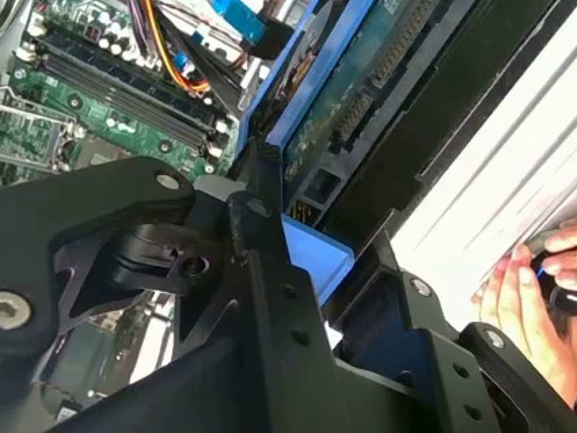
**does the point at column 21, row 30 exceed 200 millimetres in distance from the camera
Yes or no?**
Yes

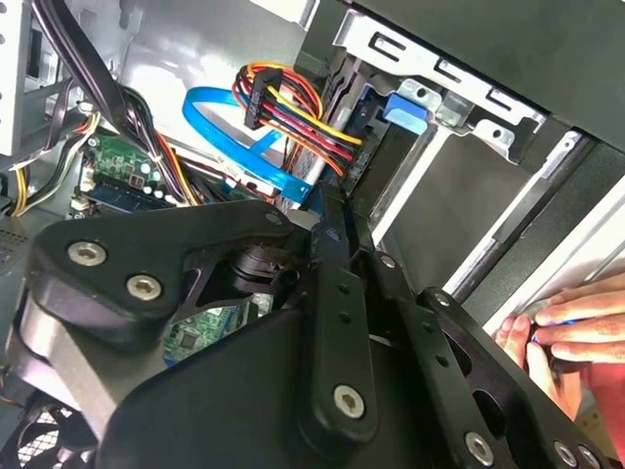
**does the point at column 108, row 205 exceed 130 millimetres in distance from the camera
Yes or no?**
Yes

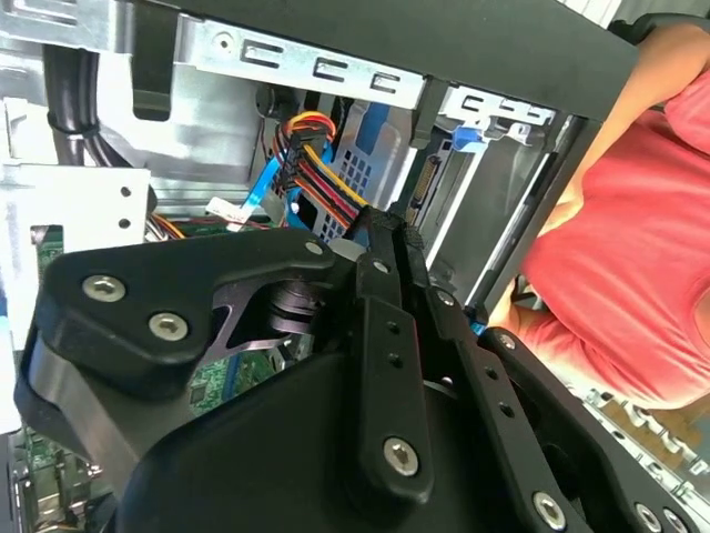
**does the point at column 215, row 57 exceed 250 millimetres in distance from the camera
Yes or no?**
No

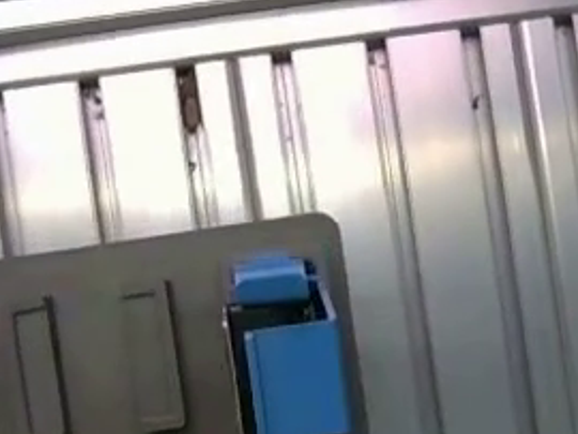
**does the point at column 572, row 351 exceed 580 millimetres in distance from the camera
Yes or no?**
No

